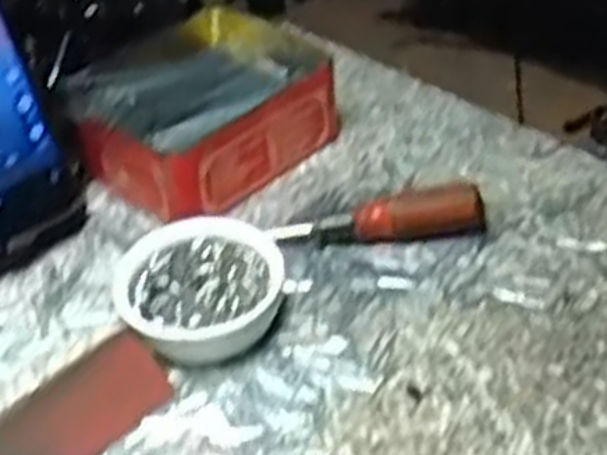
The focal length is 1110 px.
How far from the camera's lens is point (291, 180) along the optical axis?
0.591 meters

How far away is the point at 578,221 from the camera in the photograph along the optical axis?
1.784 feet

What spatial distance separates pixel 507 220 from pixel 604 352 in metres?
0.097

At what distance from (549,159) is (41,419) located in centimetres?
29.8

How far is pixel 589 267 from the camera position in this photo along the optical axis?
0.518 m

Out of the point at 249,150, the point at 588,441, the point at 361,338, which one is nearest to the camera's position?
the point at 588,441

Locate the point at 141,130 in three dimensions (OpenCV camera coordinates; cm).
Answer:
(-8.1, -4.9, 55.4)

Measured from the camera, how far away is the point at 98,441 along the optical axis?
44.9 centimetres

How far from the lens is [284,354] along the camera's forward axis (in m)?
0.485

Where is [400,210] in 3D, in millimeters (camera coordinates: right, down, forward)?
(46, -8, 529)

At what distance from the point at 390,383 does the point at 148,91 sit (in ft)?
0.724

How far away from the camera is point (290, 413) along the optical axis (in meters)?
0.458

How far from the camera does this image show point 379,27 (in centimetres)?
75.7

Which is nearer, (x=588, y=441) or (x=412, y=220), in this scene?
(x=588, y=441)

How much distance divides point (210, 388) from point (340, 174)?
0.166 m

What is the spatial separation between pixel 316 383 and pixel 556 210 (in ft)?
0.534

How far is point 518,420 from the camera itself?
1.475ft

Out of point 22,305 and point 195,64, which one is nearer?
point 22,305

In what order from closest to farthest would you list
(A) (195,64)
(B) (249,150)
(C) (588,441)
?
1. (C) (588,441)
2. (B) (249,150)
3. (A) (195,64)

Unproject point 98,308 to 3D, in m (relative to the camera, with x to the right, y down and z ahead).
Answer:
(-0.096, 0.038, 0.519)

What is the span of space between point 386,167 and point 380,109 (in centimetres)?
6.0

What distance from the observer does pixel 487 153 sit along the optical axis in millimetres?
594

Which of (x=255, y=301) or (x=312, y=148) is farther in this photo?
(x=312, y=148)
